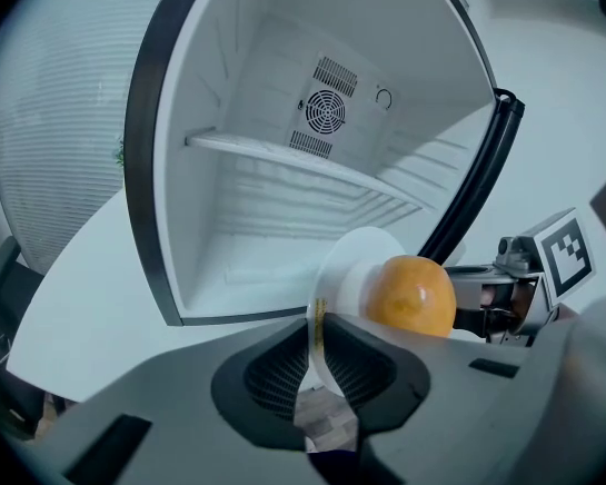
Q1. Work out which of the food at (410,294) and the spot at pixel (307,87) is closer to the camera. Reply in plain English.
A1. The food at (410,294) is the nearer one.

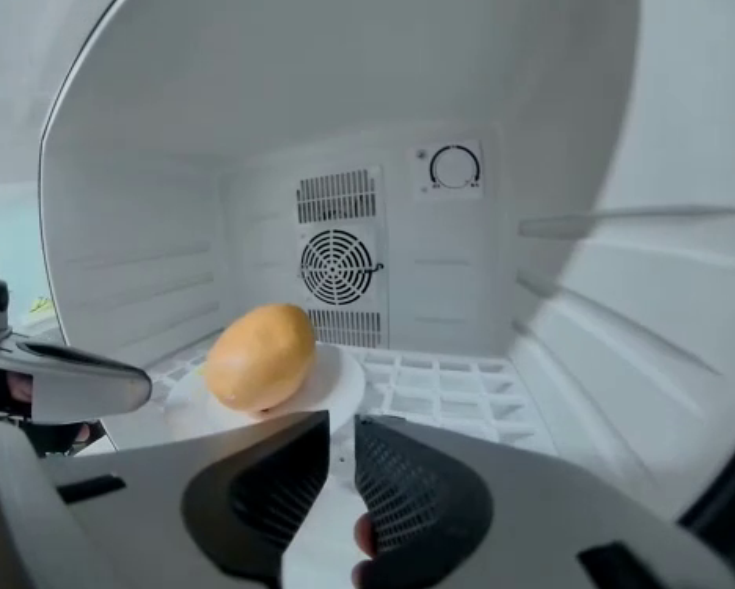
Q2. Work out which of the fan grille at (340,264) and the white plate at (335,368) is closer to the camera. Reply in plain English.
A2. The white plate is the nearer one.

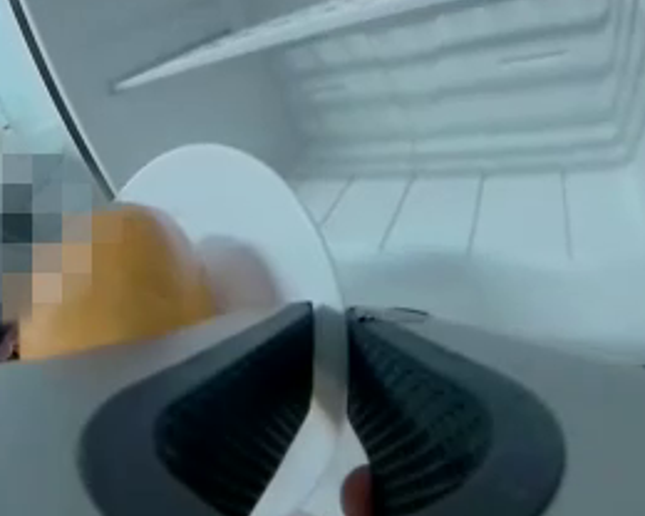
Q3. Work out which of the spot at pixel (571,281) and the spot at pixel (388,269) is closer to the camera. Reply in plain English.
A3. The spot at pixel (571,281) is the nearer one.

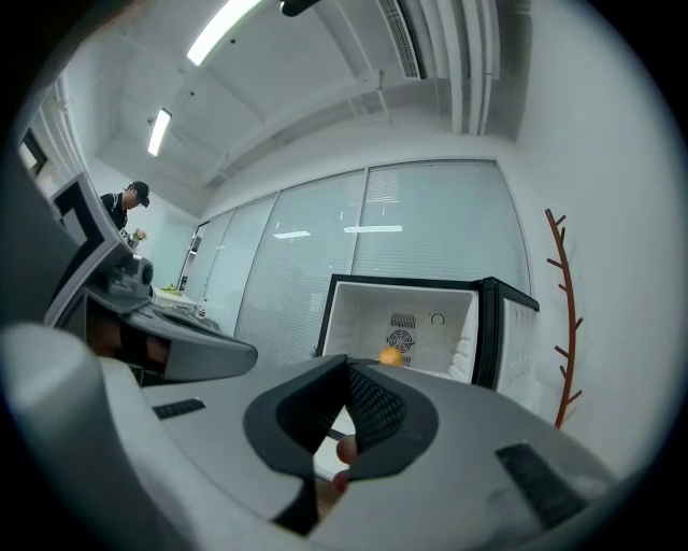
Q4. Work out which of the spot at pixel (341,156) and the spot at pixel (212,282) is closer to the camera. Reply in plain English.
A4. The spot at pixel (341,156) is the nearer one.

